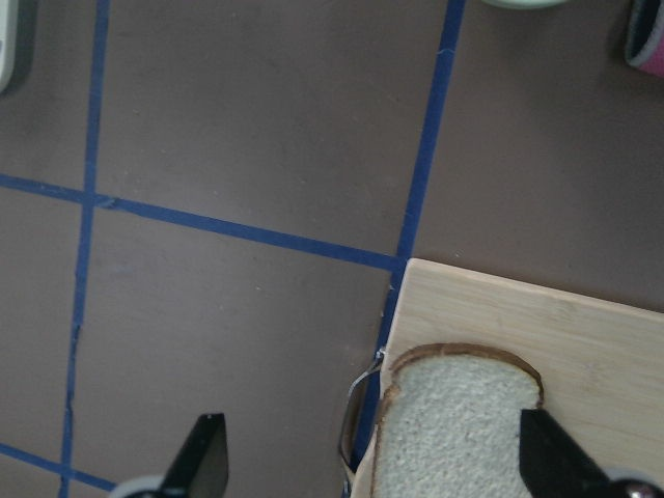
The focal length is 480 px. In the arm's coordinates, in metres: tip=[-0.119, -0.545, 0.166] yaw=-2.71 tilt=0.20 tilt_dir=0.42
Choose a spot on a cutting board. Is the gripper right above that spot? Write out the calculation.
Cutting board: at (596, 350)
Going straight down, the gripper lands at: (402, 315)
Offset right in the image: about 0.115 m
Offset up in the image: about -0.019 m
Image right, in the arm's axes = (cos(yaw), sin(yaw)) = (cos(-2.71), sin(-2.71)) = (-0.908, -0.418)
Image up, in the arm's axes = (-sin(yaw), cos(yaw)) = (0.418, -0.908)
Move = offset right * image right + offset up * image up = 0.115 * (-0.908, -0.418) + (-0.019) * (0.418, -0.908) = (-0.112, -0.031) m
New position = tip + move = (-0.119, -0.545) + (-0.112, -0.031) = (-0.231, -0.576) m
Distance to move = sqrt((-0.112)^2 + (-0.031)^2) = 0.116 m
Lined up (within 0.02 m)? 0.116 >= 0.02, so no
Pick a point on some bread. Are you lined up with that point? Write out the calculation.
Bread: at (454, 398)
Going straight down, the gripper lands at: (402, 315)
Offset right in the image: about 0.033 m
Offset up in the image: about -0.053 m
Image right, in the arm's axes = (cos(yaw), sin(yaw)) = (cos(-2.71), sin(-2.71)) = (-0.908, -0.418)
Image up, in the arm's axes = (-sin(yaw), cos(yaw)) = (0.418, -0.908)
Move = offset right * image right + offset up * image up = 0.033 * (-0.908, -0.418) + (-0.053) * (0.418, -0.908) = (-0.052, 0.034) m
New position = tip + move = (-0.119, -0.545) + (-0.052, 0.034) = (-0.171, -0.511) m
Distance to move = sqrt((-0.052)^2 + 0.034^2) = 0.062 m
Lined up (within 0.02 m)? 0.062 >= 0.02, so no
